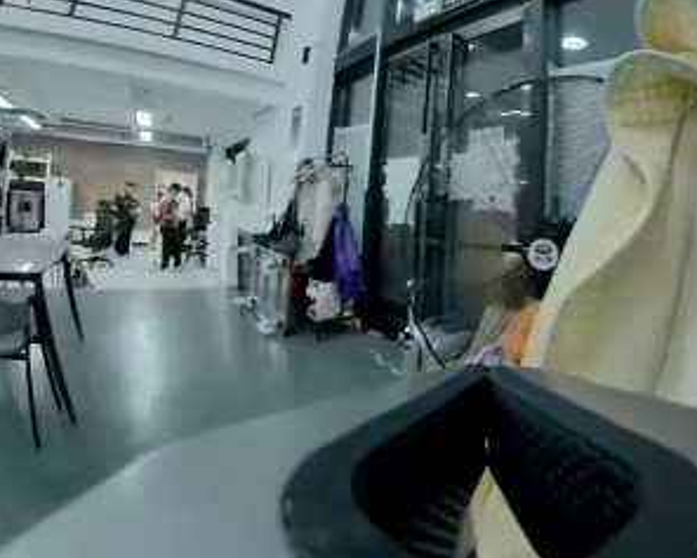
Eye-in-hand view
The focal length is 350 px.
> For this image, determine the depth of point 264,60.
around 469 cm
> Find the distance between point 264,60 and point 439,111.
around 354 cm
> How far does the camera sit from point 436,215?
around 252 cm
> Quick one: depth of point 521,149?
around 178 cm
